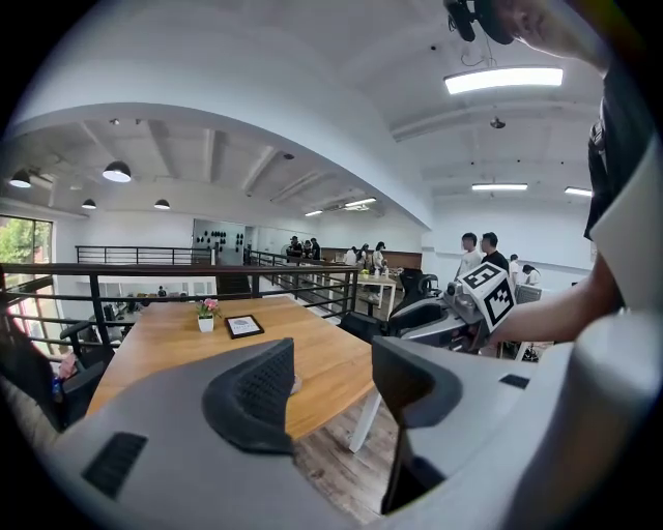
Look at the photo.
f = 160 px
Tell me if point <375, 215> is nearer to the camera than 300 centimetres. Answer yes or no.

no

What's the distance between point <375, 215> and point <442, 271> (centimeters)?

282.4 centimetres

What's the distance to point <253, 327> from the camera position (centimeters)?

67.2 centimetres

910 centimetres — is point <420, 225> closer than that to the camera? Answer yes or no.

yes

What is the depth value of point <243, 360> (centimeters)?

6.2 centimetres

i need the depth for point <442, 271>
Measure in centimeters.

391.7 centimetres

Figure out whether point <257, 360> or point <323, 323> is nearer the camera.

point <257, 360>

